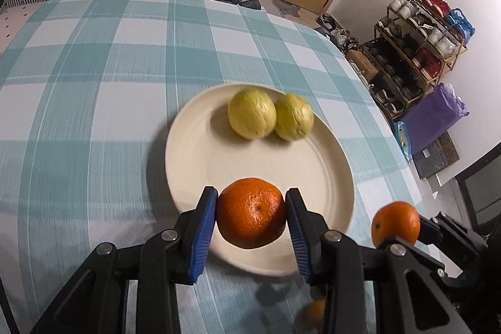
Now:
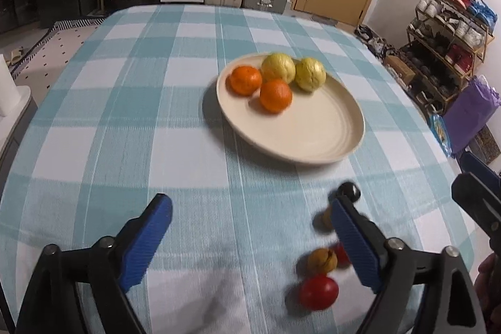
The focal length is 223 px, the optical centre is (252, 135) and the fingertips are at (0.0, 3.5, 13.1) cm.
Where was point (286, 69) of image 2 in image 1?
[264, 120]
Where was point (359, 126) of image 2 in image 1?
[348, 189]
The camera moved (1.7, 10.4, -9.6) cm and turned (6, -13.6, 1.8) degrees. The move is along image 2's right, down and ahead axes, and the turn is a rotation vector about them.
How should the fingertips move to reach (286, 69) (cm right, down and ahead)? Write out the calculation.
Same point in image 1: (264, 120)
Lens distortion: small
Corrected for the turn = (264, 120) rotated by (-6, 13.6, -1.8) degrees = (319, 142)
Shift in y = 142 - 69 = 73 px
Pixels from centre = 142 - 135 = 7 px
Depth = (focal length * move down - pixels from centre * move ahead) / shift = (223 * 10.4 - 7 * (-9.6)) / 73 = (2319.2 - (-67.2)) / 73 = 2386.4 / 73 = 32.7 cm
Right of the camera ≈ 5.1 cm
Down from the camera ≈ -10.1 cm
From the fingertips = (right, down, depth) - fingertips = (5.1, -10.1, 32.7) - (0.0, 3.5, 13.1) = (5.1, -13.6, 19.6) cm
Between the fingers? no
